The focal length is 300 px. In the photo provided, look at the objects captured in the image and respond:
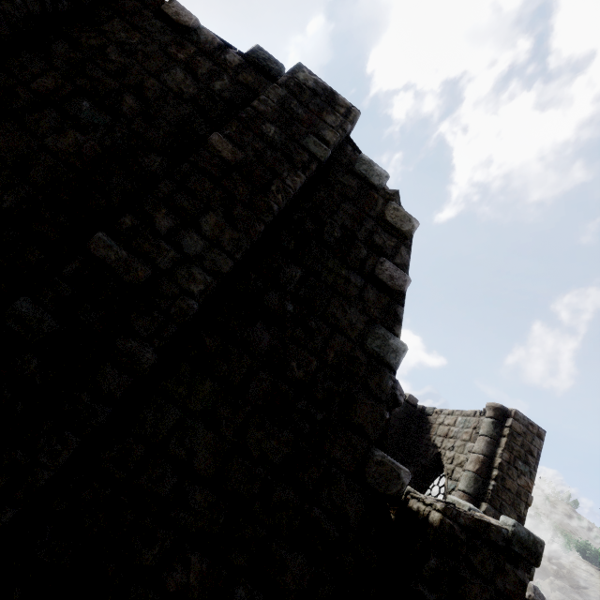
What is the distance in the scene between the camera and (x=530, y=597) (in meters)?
6.75

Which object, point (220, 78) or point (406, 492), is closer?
point (406, 492)

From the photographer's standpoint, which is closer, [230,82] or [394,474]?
[394,474]

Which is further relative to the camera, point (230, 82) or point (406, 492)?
point (230, 82)

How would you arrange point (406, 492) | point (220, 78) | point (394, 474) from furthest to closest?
point (220, 78) → point (406, 492) → point (394, 474)

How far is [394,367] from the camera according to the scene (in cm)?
418

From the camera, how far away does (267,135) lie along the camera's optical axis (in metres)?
4.25

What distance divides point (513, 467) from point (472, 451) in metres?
1.12

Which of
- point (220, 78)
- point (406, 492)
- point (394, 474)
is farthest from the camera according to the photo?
point (220, 78)

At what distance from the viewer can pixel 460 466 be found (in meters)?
10.3

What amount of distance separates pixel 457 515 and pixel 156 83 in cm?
707

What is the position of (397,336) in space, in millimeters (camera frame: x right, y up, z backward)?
(1409, -524, -4355)

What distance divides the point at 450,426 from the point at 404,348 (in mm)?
9859

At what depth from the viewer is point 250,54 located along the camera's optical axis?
504cm

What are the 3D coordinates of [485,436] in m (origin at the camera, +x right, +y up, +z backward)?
(5.96, -4.39, -9.66)

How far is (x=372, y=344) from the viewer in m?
4.18

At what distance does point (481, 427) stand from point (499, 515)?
7.89ft

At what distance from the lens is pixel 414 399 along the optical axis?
14.1 meters

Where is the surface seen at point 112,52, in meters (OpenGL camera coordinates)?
(-2.80, 3.70, -4.48)

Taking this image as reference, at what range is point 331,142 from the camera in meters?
4.50

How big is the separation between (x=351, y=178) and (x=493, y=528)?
5089mm

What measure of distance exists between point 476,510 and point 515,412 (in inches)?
264

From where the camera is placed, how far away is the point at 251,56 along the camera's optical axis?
5.04m
